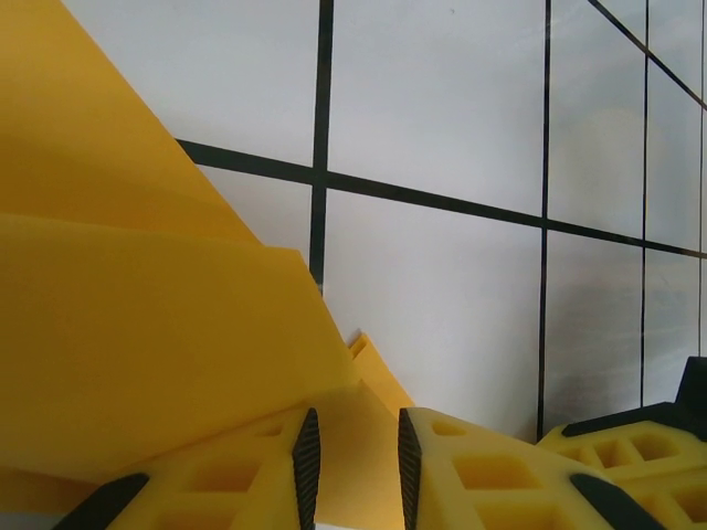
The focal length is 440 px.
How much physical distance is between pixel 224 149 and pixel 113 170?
2.3 cm

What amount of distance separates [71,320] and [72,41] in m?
0.043

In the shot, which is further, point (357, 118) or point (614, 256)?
point (614, 256)

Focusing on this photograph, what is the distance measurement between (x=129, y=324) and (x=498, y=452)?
0.062 meters

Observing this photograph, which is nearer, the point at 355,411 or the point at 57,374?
the point at 57,374

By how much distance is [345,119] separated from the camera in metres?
0.104

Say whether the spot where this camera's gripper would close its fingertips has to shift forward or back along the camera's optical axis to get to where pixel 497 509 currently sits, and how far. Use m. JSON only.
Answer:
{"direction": "back", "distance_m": 0.036}

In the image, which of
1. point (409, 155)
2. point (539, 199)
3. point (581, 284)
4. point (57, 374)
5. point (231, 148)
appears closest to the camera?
point (57, 374)

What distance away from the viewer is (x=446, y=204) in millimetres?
127

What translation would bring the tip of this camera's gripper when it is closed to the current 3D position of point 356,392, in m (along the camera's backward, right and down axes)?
(-0.004, 0.000, -0.006)

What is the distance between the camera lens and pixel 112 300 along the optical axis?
6.5 cm

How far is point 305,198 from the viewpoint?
0.097m

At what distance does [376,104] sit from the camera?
4.33 inches

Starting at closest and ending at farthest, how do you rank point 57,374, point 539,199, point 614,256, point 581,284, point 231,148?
1. point 57,374
2. point 231,148
3. point 539,199
4. point 581,284
5. point 614,256

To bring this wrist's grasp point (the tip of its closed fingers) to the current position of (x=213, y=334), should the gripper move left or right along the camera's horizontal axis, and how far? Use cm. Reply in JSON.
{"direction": "left", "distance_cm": 2.5}

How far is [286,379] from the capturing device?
8.5 centimetres

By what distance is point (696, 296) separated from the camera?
0.279 metres

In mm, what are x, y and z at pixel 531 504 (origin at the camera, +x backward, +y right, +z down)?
(-58, 24, 31)

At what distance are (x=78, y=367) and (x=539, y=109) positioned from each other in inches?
6.36

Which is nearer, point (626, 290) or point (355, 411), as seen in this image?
point (355, 411)

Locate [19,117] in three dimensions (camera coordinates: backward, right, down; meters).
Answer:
(-0.062, -0.048, -0.022)

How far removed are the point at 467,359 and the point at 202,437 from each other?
0.084 metres

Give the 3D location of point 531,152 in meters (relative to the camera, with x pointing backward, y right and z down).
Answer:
(-0.155, 0.064, -0.041)

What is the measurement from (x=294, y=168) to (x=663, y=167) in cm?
23.9

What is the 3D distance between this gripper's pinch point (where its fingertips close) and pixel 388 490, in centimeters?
2.6

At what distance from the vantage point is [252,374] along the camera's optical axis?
0.263 ft

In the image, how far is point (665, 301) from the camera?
0.794 feet
